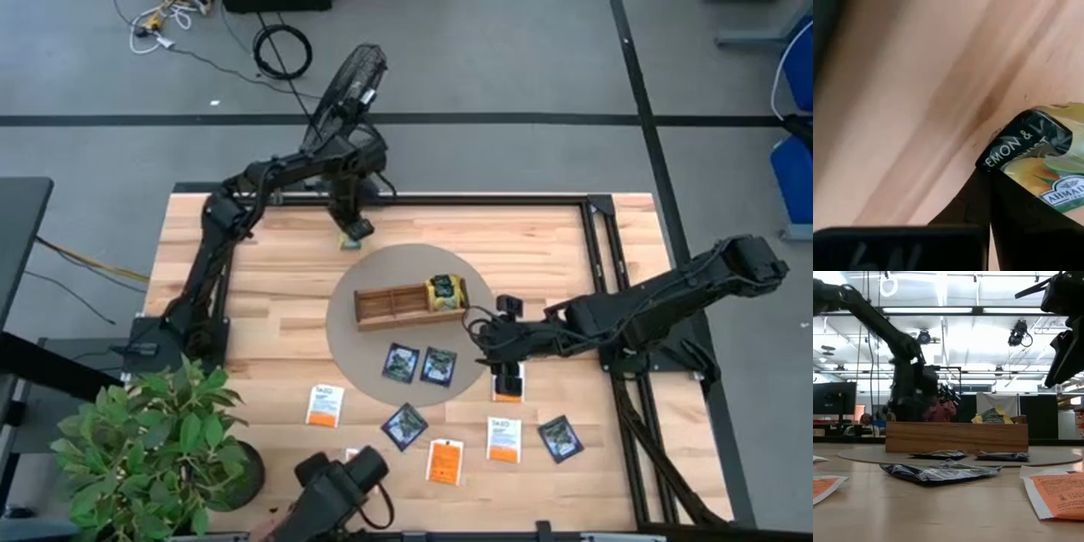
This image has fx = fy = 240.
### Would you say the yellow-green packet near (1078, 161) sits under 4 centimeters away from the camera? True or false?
false

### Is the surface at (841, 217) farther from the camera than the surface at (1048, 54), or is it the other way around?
The surface at (841, 217), by depth.

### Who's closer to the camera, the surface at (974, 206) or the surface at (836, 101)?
The surface at (974, 206) is nearer.

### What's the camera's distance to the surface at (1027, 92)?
10 centimeters.

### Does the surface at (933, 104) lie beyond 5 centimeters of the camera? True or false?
true

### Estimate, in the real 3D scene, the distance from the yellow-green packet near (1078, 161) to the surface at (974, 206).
I get 5 centimeters.

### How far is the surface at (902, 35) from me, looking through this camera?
Estimated at 9 centimeters.

